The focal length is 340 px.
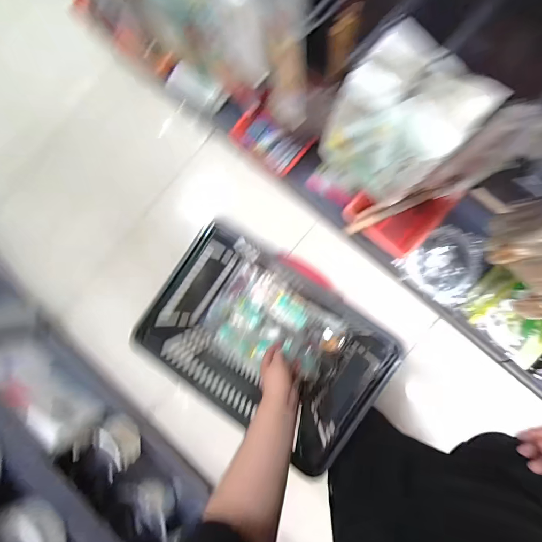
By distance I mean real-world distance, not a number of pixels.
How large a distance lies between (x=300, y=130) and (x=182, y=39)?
476 mm

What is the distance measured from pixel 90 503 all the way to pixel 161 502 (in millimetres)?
247

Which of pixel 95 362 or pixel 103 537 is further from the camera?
pixel 95 362

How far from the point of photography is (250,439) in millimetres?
539

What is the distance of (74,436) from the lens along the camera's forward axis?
1.106 meters

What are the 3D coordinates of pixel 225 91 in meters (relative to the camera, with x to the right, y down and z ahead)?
(-0.159, -0.631, 1.192)

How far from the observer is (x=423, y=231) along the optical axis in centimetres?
119.3

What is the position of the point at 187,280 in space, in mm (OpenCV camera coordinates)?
(-183, 22, 748)

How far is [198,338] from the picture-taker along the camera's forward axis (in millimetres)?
875

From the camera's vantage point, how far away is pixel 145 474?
4.002 feet

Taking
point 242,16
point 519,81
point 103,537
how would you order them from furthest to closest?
point 103,537 > point 519,81 > point 242,16

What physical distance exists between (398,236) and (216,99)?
0.837 m

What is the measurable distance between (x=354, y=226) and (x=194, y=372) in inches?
29.02

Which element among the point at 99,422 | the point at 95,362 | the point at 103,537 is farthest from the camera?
the point at 95,362

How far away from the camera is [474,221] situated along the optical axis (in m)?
1.163

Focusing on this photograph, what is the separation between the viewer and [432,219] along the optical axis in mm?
1174

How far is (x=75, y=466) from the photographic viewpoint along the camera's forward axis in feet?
3.653

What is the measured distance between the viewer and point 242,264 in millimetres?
943

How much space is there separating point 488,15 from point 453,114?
361 millimetres

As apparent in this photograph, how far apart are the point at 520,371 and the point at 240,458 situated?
1.079 metres

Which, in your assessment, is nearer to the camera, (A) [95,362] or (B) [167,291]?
(B) [167,291]

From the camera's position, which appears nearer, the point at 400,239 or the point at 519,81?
the point at 519,81

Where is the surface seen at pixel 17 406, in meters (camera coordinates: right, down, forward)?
(-0.767, 0.410, 1.027)
